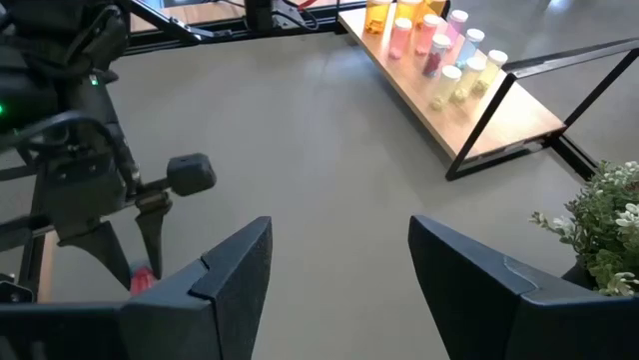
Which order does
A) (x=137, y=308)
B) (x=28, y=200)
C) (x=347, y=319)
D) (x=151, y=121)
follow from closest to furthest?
(x=137, y=308)
(x=347, y=319)
(x=28, y=200)
(x=151, y=121)

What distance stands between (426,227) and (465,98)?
468 mm

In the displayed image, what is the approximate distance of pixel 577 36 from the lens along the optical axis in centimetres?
236.5

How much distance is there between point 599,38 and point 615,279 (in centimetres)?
301.5

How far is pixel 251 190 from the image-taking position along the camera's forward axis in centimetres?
43.4

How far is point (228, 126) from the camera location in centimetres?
49.8

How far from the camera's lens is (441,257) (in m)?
0.084

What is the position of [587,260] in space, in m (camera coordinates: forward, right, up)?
(0.283, 0.236, -0.070)

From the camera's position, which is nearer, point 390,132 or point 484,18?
point 390,132

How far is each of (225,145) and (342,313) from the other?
11.10 inches

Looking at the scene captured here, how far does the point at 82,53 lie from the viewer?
9.64 inches

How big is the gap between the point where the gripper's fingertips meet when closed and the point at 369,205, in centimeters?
32.7

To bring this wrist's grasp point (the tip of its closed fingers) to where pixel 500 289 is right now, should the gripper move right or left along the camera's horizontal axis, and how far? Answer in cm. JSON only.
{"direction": "right", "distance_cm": 2.5}

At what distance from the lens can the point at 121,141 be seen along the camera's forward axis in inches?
10.86

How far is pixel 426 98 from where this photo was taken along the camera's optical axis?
498mm

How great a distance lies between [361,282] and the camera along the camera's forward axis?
36.9 cm

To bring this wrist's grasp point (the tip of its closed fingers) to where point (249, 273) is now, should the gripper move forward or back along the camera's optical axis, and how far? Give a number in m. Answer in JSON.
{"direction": "back", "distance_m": 0.029}

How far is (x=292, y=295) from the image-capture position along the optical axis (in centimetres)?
35.6

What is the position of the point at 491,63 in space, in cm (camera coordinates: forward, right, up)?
(47.3, 25.3, 17.0)

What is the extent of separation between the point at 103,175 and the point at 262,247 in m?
0.196

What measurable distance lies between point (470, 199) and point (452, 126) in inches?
4.16

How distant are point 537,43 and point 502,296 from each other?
285.3cm

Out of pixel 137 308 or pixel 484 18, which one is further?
pixel 484 18

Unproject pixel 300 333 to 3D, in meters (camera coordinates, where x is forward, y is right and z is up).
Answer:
(0.334, -0.019, -0.157)

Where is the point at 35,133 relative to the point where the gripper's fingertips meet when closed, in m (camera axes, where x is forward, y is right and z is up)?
(0.116, -0.208, 0.051)

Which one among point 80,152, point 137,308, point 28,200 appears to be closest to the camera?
point 137,308
